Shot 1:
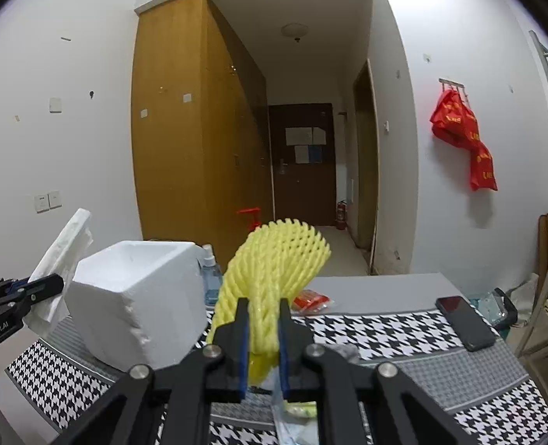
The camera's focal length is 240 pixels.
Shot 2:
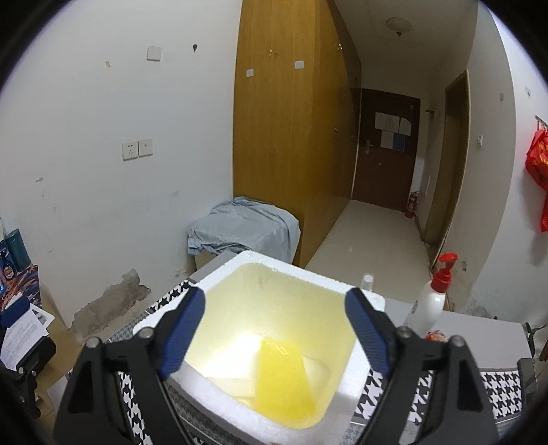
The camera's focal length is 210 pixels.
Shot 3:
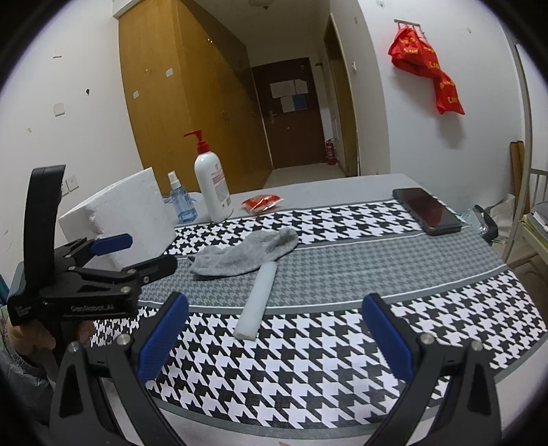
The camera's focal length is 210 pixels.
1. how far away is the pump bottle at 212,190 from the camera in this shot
That's 1.3 feet.
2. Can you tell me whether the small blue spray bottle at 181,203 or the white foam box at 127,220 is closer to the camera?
The white foam box is in front.
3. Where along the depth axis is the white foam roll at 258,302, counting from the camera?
I'd estimate 0.7 feet.
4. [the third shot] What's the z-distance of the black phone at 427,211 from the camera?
It's 0.9 feet away.
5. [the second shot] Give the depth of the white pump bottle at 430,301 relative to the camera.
About 0.7 feet from the camera.
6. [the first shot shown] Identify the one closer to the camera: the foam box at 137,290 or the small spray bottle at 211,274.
Closer: the foam box
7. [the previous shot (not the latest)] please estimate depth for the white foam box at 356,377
0.4 feet, roughly.
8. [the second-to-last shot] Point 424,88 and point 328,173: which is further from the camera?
Point 424,88 is more distant.
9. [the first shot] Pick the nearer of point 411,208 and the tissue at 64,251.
The nearer one is the tissue at 64,251.
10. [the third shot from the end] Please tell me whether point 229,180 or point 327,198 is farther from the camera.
Point 327,198 is further.
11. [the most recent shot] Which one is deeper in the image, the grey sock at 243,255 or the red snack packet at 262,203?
The red snack packet is farther.
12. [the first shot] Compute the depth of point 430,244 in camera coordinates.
The camera is 4.0 feet from point 430,244.
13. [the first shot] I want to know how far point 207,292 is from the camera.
I'd estimate 1.6 feet.
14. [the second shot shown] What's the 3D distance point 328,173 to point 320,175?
1.0 feet or so.
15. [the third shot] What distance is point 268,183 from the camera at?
10.7 feet.
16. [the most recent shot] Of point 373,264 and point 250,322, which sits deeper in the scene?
Looks like point 373,264.
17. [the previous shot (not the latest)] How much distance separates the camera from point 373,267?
It's 5.9 feet away.
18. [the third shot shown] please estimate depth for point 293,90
Roughly 10.2 feet from the viewpoint.
